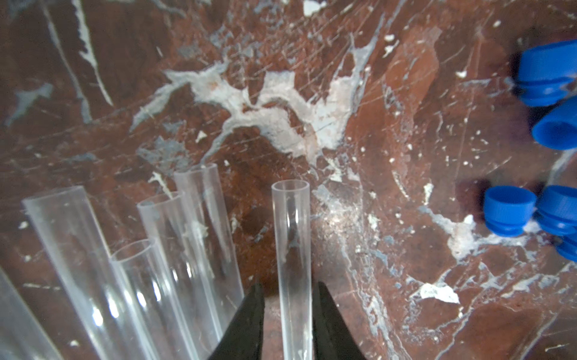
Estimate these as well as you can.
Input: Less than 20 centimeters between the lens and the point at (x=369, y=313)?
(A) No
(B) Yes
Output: (B) Yes
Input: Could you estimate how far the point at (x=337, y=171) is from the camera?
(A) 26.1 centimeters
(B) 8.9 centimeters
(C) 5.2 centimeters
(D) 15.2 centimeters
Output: (B) 8.9 centimeters
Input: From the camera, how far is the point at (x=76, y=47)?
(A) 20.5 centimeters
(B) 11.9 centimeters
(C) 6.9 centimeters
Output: (C) 6.9 centimeters
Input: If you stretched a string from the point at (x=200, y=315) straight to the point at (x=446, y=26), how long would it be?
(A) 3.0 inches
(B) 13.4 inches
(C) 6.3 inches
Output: (C) 6.3 inches
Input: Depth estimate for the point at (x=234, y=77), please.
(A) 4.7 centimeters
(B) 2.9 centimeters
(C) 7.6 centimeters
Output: (C) 7.6 centimeters
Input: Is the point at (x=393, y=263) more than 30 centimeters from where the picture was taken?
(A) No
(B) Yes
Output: (A) No
